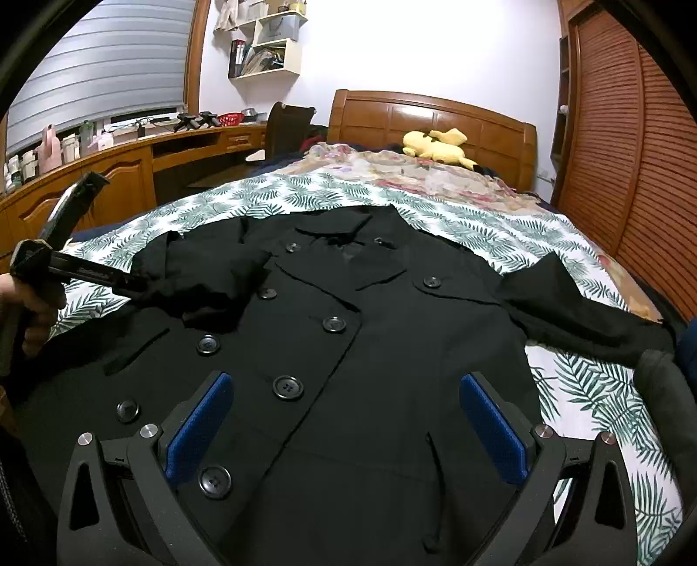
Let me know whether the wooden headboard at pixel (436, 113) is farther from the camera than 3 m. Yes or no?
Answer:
No
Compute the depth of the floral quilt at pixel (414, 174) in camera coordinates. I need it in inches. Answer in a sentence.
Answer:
In camera coordinates, the floral quilt at pixel (414, 174) has a depth of 47.2 in.
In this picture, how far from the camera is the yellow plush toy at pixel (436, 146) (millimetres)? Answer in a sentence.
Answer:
The yellow plush toy at pixel (436, 146) has a depth from the camera of 1311 mm.
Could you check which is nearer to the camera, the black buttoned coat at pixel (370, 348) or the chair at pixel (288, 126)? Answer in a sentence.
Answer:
The black buttoned coat at pixel (370, 348) and the chair at pixel (288, 126) differ in depth, and the closer of them is the black buttoned coat.
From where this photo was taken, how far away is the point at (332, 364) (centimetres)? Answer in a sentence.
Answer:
The depth of the point at (332, 364) is 24.8 cm.
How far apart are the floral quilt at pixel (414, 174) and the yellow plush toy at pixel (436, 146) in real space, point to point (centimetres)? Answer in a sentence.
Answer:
Between the floral quilt at pixel (414, 174) and the yellow plush toy at pixel (436, 146), the distance is 33.7 cm.
